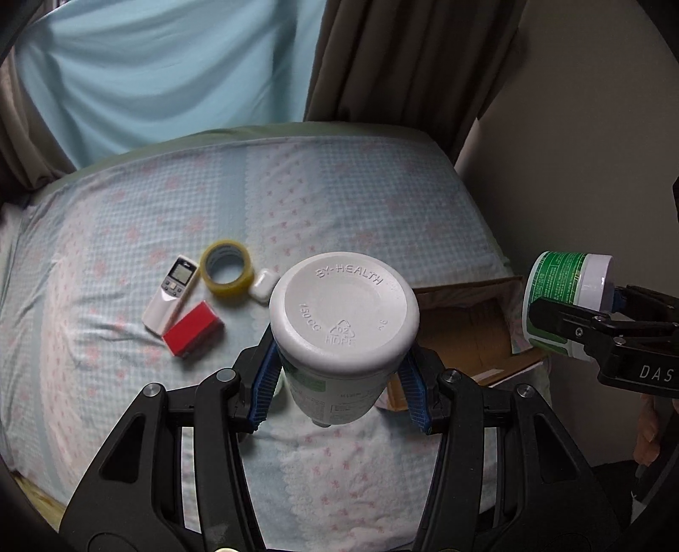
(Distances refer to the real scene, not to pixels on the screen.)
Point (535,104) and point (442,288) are 0.63 metres apart.
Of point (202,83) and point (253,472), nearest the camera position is point (253,472).
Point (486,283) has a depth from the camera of 0.41 metres.
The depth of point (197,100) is 0.70 metres.
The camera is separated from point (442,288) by 0.39 metres.
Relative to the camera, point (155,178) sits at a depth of 0.53 metres.
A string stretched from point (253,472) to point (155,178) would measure 0.69 metres.
